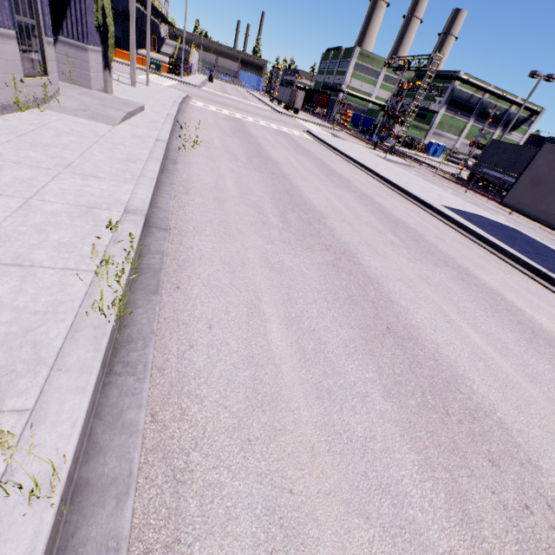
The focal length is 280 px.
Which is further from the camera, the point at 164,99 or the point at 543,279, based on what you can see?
the point at 164,99

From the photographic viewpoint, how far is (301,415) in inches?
110

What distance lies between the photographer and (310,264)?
549 cm

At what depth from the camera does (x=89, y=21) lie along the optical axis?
34.9ft

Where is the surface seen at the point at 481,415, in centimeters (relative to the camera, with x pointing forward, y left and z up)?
(347, -255, -173)

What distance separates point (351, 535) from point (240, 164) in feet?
34.4

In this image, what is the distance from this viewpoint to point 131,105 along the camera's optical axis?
11.3m

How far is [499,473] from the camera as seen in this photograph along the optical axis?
289cm

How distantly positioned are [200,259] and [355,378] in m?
2.93

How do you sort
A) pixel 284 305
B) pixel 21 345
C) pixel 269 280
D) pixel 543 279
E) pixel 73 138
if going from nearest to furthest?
pixel 21 345, pixel 284 305, pixel 269 280, pixel 73 138, pixel 543 279

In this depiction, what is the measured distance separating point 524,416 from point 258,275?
13.6 feet

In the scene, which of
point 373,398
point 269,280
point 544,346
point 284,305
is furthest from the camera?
point 544,346

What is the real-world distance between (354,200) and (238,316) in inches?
331

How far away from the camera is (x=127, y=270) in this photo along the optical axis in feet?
11.2

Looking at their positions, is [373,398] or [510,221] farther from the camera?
[510,221]

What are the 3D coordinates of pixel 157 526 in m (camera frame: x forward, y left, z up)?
(1.87, 0.81, -1.68)

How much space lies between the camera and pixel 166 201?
19.1 ft

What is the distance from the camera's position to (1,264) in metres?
2.98

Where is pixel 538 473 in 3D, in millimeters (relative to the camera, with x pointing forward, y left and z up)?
(3020, -2845, -2128)

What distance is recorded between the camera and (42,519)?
155 centimetres

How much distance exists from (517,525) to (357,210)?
334 inches

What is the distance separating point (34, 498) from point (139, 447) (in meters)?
0.64
